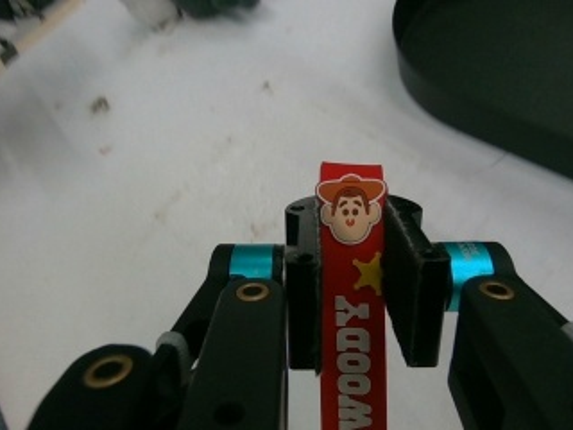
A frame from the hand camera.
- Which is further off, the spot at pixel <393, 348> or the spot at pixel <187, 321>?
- the spot at pixel <393, 348>
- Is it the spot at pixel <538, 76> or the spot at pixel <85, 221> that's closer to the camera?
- the spot at pixel <538, 76>
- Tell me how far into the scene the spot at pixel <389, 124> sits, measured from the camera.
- 23.0 centimetres
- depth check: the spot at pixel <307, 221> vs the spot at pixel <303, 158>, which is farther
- the spot at pixel <303, 158>
